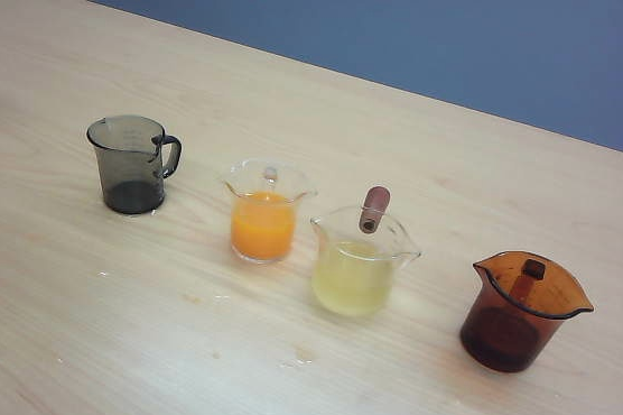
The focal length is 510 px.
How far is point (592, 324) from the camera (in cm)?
38.4
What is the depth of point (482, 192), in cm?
50.5
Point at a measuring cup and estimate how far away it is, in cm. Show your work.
Location: (529, 294)
Opposite edges: (465, 346), (558, 265)
Apparent span = sqrt((558 - 465)^2 + (346 - 265)^2) = 123 px
Actual span ≈ 7.9 cm
Distance = focal length * actual span / apparent span = 510 * 7.9 / 123 = 32.8 cm
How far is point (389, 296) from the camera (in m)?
0.384
